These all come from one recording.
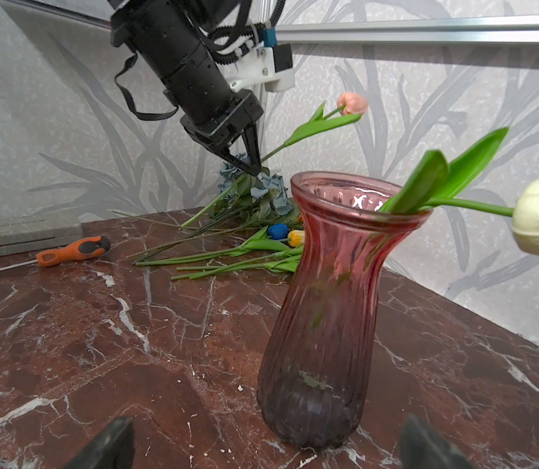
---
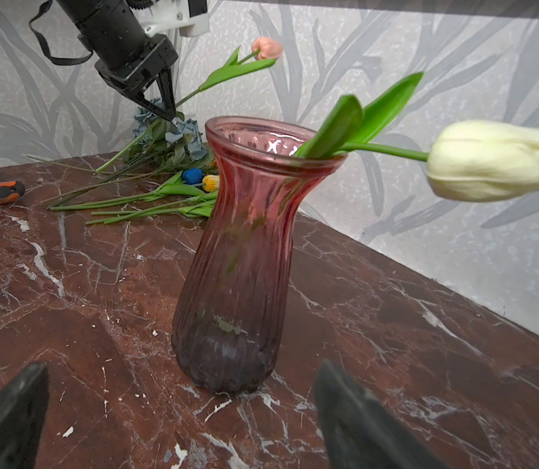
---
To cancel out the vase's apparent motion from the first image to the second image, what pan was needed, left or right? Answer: left
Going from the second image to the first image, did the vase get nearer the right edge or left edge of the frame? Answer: right edge
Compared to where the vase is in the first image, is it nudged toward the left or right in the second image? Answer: left
